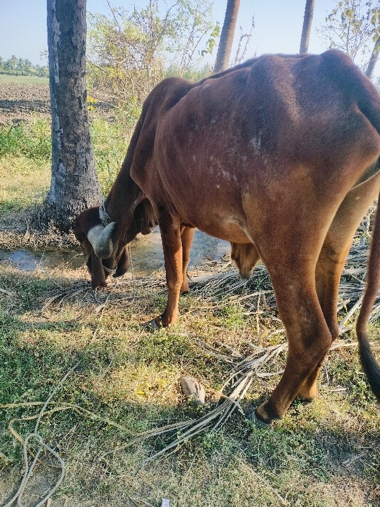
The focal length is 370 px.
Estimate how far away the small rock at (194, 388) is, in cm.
278.7
